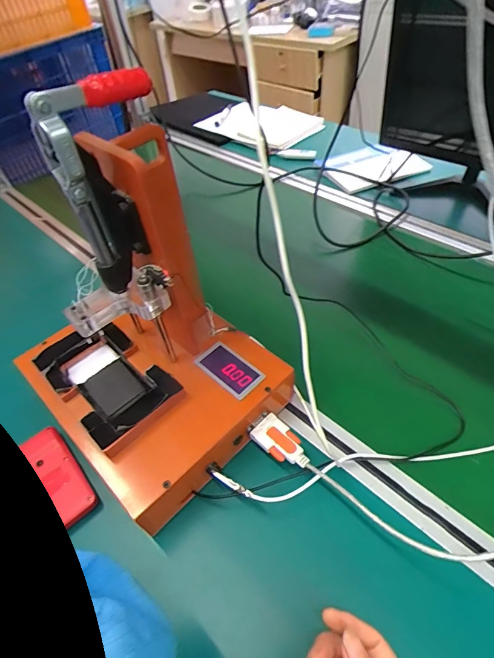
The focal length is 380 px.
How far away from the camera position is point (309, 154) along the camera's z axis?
3.155 ft

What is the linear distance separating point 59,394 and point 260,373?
223mm

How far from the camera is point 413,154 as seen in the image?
81.3 cm

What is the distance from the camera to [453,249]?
2.263 ft

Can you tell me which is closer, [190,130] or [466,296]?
[466,296]

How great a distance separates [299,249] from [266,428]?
0.41 metres

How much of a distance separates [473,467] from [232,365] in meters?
0.29

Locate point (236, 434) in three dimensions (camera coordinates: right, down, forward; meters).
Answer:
(-0.011, 0.113, 0.413)

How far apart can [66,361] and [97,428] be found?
4.92 inches

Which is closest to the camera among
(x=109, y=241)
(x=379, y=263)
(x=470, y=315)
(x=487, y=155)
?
(x=487, y=155)

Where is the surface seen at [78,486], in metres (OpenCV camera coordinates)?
(-0.186, 0.173, 0.423)

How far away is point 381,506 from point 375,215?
1.850 ft

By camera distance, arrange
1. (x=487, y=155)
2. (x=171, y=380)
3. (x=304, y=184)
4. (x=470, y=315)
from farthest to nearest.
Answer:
(x=304, y=184), (x=470, y=315), (x=171, y=380), (x=487, y=155)

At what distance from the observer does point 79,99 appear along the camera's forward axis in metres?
0.29

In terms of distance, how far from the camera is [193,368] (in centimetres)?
45.7

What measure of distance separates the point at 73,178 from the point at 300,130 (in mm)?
981

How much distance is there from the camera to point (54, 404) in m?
0.42

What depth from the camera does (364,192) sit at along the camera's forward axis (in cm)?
84.1

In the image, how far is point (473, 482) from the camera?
1.372ft

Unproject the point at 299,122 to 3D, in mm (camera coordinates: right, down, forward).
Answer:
(154, -606, 1127)

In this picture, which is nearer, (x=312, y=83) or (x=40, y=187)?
(x=40, y=187)

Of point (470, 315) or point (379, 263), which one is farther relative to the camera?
point (379, 263)

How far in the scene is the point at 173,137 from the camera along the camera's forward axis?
116.9 cm
